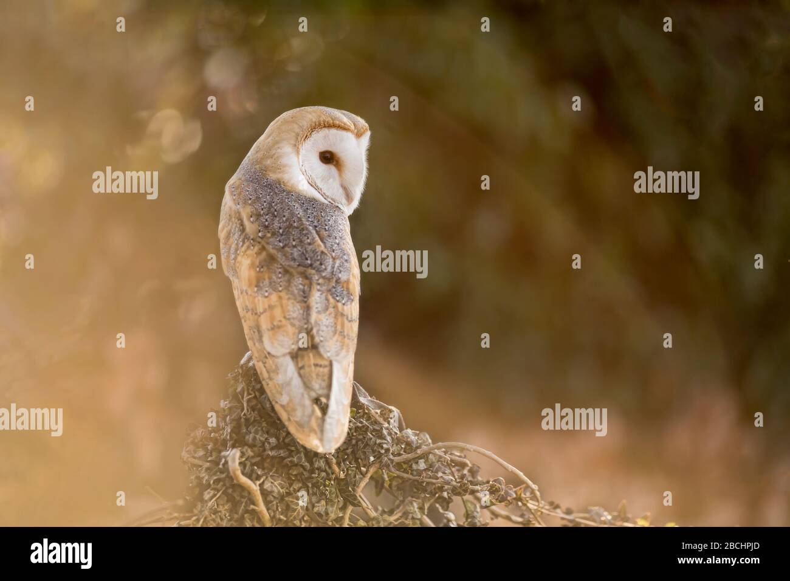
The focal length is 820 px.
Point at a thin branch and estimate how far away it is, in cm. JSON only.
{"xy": [471, 450], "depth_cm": 83.8}
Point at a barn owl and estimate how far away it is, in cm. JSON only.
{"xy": [299, 265], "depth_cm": 78.9}
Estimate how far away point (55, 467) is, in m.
0.920
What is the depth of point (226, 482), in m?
0.784
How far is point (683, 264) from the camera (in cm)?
99.2
